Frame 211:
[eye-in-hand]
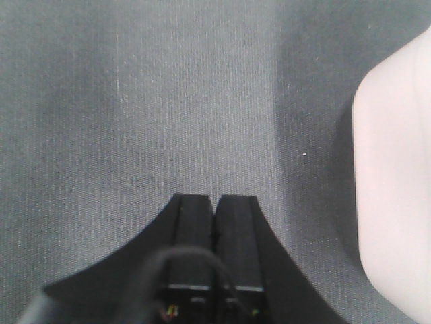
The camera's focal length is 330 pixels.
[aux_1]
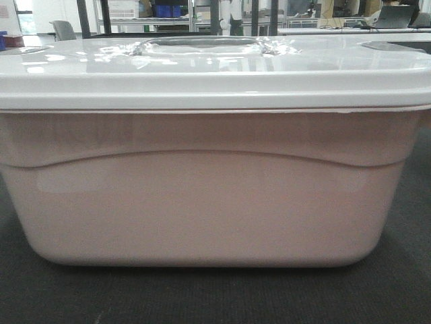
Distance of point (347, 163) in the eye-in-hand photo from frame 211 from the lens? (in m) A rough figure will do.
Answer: Around 0.28 metres.
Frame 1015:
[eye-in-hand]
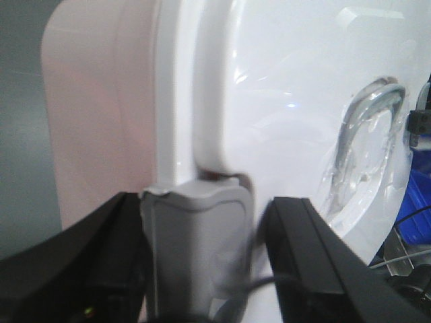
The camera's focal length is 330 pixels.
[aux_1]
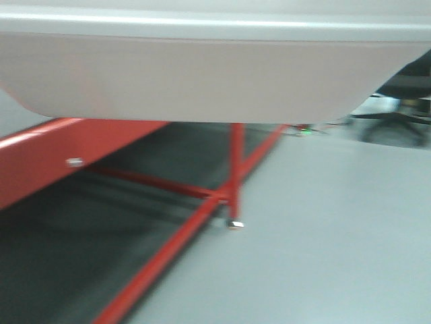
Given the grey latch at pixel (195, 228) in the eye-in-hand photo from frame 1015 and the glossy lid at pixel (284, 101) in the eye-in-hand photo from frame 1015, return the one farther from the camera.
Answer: That would be the glossy lid.
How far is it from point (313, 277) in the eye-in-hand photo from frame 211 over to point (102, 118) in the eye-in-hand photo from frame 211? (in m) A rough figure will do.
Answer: Roughly 0.20 metres in a straight line.
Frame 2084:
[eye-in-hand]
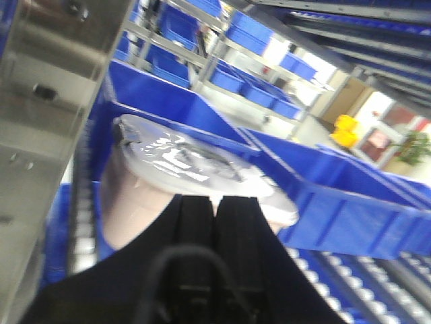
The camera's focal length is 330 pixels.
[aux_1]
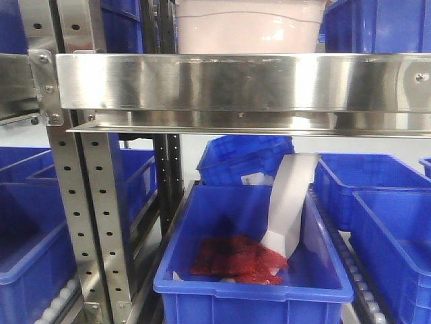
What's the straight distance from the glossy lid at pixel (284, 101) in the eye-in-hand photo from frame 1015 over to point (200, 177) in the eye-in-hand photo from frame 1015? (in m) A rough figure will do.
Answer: roughly 0.04 metres
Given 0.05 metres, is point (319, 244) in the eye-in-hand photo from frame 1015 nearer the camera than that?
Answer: no
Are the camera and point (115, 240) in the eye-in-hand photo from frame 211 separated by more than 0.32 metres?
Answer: no
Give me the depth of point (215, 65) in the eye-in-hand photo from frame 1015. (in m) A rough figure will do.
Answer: It's about 0.09 metres away.
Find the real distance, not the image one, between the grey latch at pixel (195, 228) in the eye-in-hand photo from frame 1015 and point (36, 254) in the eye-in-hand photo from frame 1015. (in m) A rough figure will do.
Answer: Looks like 0.04 metres.
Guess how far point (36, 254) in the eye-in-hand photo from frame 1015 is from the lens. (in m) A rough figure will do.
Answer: Point (36, 254) in the eye-in-hand photo from frame 1015 sits about 0.07 metres away.
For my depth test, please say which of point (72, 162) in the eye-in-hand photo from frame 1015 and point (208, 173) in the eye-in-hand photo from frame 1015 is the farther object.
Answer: That would be point (72, 162) in the eye-in-hand photo from frame 1015.
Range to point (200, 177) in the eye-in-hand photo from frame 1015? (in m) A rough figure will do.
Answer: It's roughly 0.10 metres from the lens.
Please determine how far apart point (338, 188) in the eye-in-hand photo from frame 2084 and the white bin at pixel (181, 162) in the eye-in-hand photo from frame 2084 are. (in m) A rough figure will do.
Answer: The distance is about 0.83 metres.
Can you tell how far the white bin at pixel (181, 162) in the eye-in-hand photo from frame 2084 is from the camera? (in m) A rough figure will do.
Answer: Maybe 0.50 metres.
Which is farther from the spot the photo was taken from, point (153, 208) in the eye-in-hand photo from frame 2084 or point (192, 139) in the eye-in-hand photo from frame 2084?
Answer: Point (192, 139) in the eye-in-hand photo from frame 2084, I'd say.
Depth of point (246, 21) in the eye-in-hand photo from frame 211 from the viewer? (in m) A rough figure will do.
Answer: It's about 0.28 metres away.
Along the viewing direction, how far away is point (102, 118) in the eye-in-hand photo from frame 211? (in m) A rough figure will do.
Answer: I'd say 0.26 metres.
